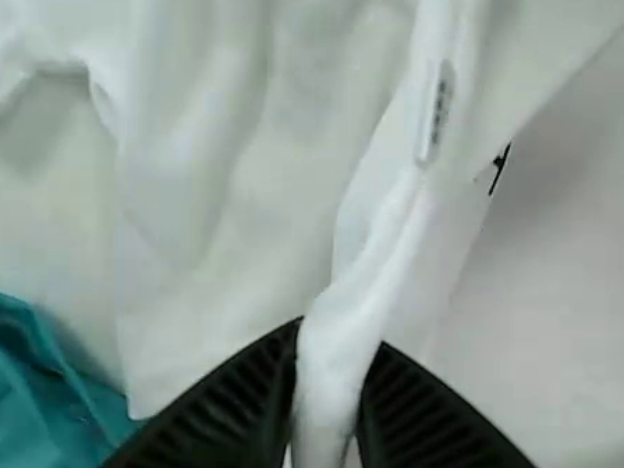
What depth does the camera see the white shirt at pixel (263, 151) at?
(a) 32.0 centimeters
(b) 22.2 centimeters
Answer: (b) 22.2 centimeters
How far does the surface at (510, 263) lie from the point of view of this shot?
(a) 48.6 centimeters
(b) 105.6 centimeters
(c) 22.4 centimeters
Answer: (c) 22.4 centimeters
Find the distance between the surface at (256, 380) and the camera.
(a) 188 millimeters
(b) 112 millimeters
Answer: (b) 112 millimeters
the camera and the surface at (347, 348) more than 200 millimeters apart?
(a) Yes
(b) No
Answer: (b) No
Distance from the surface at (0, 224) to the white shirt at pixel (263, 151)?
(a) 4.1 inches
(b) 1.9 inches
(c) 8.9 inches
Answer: (a) 4.1 inches
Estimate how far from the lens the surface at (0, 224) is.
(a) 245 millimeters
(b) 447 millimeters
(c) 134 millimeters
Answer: (a) 245 millimeters
